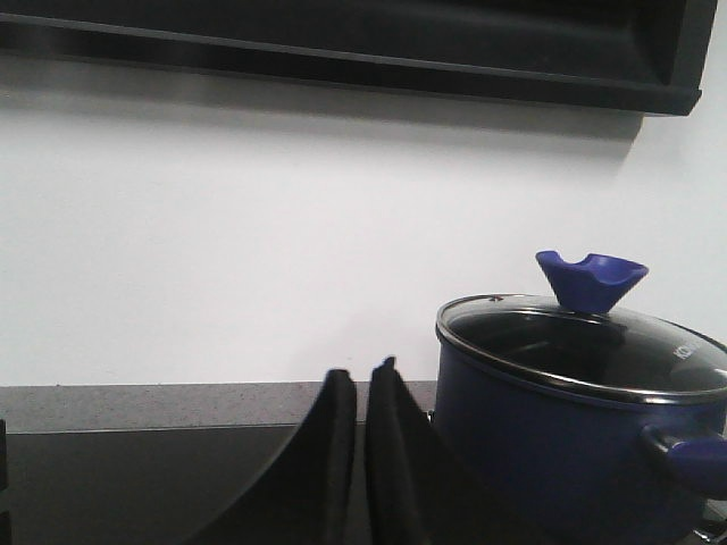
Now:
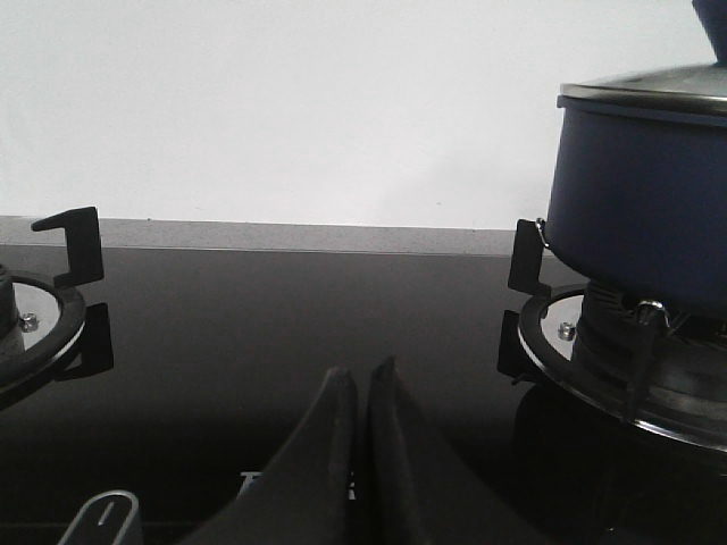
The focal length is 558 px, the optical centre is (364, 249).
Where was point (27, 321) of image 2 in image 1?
out of view
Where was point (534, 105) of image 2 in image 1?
[431, 270]
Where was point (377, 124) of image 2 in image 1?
[290, 289]
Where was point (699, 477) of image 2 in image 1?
out of view
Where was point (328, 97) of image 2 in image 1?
[243, 266]
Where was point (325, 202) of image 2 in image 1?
[239, 361]
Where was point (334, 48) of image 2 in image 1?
[249, 224]
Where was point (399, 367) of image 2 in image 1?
out of view
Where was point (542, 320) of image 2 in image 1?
hidden
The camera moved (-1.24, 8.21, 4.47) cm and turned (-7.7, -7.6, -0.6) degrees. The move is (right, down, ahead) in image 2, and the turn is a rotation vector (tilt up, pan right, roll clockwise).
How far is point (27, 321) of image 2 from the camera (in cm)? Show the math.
Match in image 1: out of view, so can't triangulate
Estimated depth ≈ 32.5 cm
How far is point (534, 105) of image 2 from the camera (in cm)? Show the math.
Match in image 1: (431, 270)
Lens distortion: small
Corrected for the turn = (431, 270) rotated by (7.7, 7.6, 0.6) degrees = (508, 195)
Disparity in y = 195 − 105 = 90 px
Pixels from centre = 195 − 249 = -54 px
Depth = (focal length × move down − pixels from centre × move ahead) / disparity = (558 × 8.21 − (-54) × 4.47) / 90 = (4581.18 − (-241.38)) / 90 = 4822.56 / 90 = 53.6 cm
